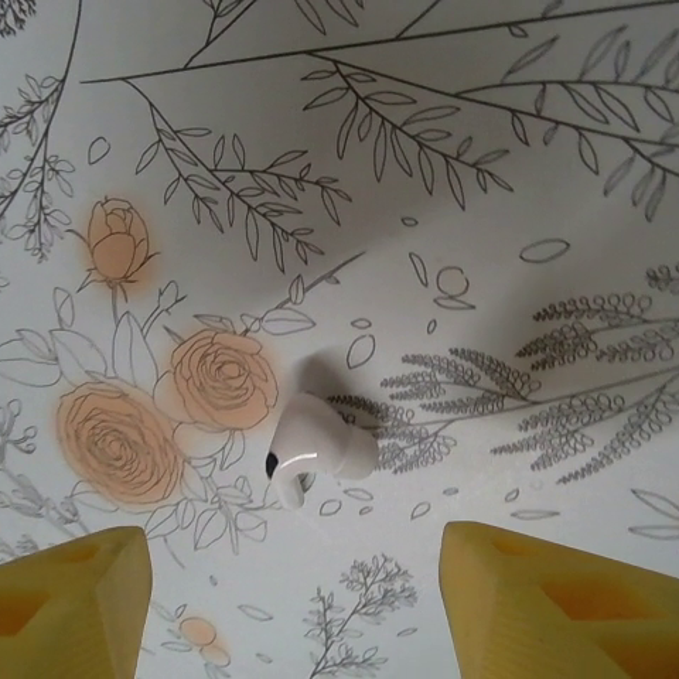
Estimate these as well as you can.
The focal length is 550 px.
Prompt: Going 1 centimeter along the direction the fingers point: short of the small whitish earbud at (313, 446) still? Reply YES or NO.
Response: YES

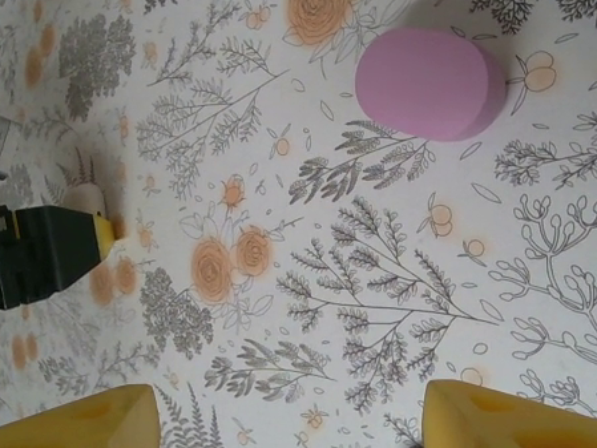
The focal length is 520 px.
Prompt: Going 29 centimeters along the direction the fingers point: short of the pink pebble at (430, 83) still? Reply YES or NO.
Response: NO

